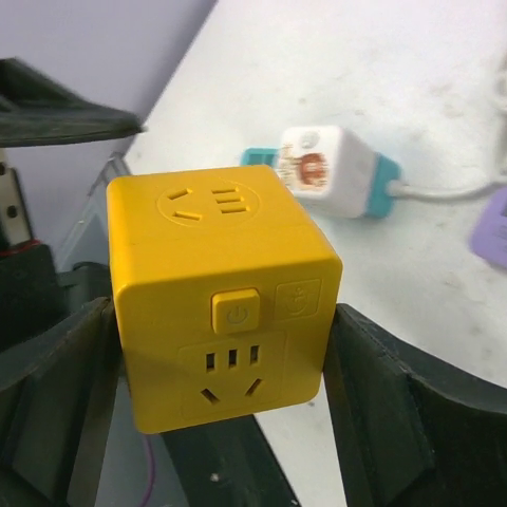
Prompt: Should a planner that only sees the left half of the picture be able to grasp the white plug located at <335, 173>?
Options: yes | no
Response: no

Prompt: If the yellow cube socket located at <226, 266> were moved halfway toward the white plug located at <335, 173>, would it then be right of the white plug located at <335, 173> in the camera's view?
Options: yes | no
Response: no

